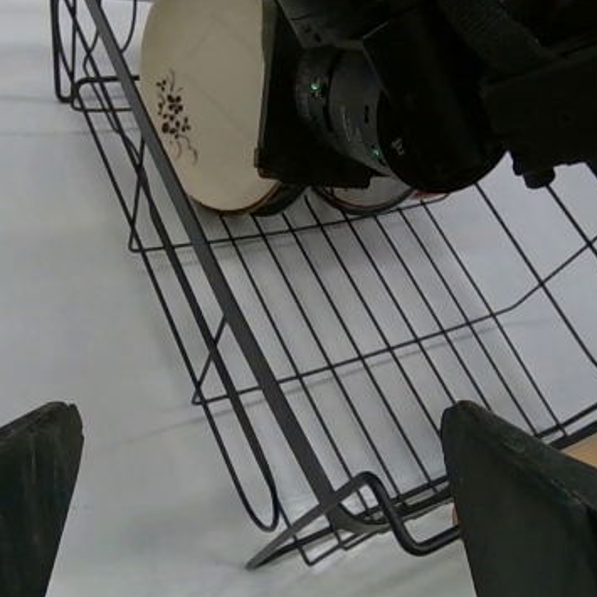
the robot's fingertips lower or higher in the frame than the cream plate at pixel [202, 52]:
lower
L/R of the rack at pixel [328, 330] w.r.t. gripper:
right
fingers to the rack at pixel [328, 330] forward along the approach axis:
9.1 inches
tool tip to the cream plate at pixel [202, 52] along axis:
13.3 inches
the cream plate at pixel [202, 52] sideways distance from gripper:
1.9 inches left
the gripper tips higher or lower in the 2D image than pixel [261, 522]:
higher
